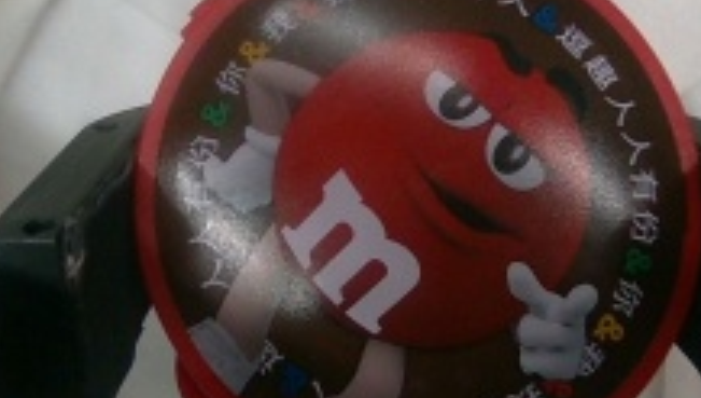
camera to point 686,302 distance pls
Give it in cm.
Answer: 8
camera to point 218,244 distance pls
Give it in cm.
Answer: 8
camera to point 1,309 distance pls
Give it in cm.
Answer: 7
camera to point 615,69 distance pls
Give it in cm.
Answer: 8
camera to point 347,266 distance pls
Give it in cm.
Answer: 8
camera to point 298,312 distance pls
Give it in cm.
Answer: 8
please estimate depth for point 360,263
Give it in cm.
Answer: 8
